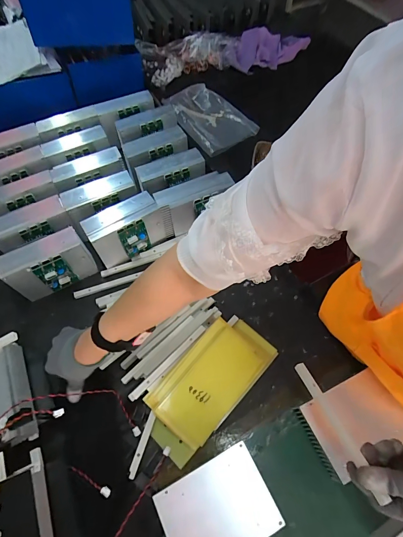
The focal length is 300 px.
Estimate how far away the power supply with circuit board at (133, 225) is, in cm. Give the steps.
Edge pixels: (93, 247), (169, 207)
True size ≈ 19.4 cm
Apparent size = √((169 − 93)² + (247 − 207)²) = 86 px
Distance = focal length × true size ÷ apparent size = 300 × 19.4 ÷ 86 = 67.7 cm
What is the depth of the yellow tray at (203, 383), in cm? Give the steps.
Edge pixels: (256, 331), (156, 441)
True size ≈ 28.1 cm
Apparent size = √((256 − 156)² + (441 − 331)²) = 149 px
Distance = focal length × true size ÷ apparent size = 300 × 28.1 ÷ 149 = 56.6 cm
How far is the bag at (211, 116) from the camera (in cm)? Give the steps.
Edge pixels: (185, 88), (237, 144)
True size ≈ 23.3 cm
Apparent size = √((237 − 185)² + (144 − 88)²) = 76 px
Distance = focal length × true size ÷ apparent size = 300 × 23.3 ÷ 76 = 92.0 cm
